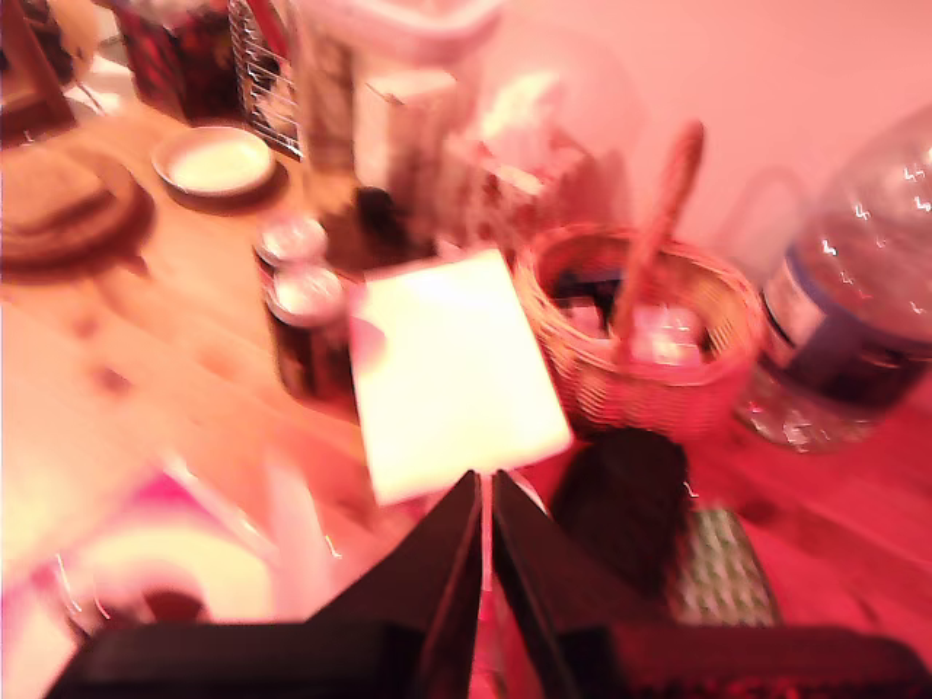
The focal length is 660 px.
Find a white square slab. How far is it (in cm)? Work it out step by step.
Position in the image: (450, 372)
Edges: (355, 396), (536, 344)
Size in pixels = sqrt((536 - 355)^2 + (396 - 344)^2) = 188 px
Physical size ≈ 15.3 cm
Depth = focal length * physical size / size in pixels = 660 * 15.3 / 188 = 53.7 cm
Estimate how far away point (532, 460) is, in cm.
48.2
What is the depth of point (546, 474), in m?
0.573
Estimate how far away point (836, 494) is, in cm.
60.3
